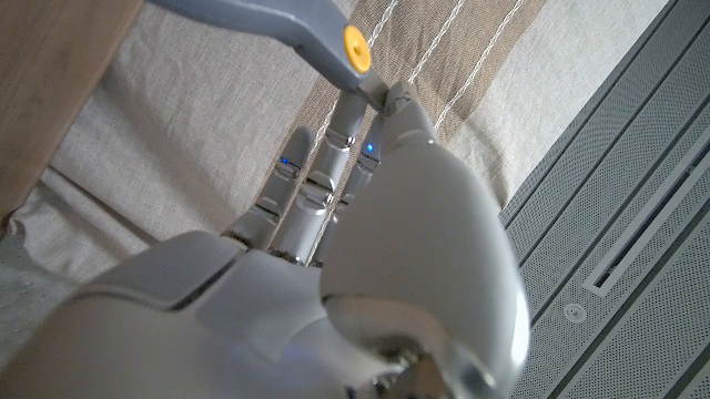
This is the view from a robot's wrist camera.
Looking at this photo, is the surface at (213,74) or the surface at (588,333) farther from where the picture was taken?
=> surface at (588,333)
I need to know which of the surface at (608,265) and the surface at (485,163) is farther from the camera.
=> surface at (608,265)
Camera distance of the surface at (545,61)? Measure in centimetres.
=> 58.7
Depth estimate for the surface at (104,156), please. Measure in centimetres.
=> 41.8
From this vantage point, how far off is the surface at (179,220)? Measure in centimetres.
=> 47.6
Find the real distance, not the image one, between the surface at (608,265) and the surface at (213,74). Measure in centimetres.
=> 146.0
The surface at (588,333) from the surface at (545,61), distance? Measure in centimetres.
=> 97.0
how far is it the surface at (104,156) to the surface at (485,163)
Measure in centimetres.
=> 78.0
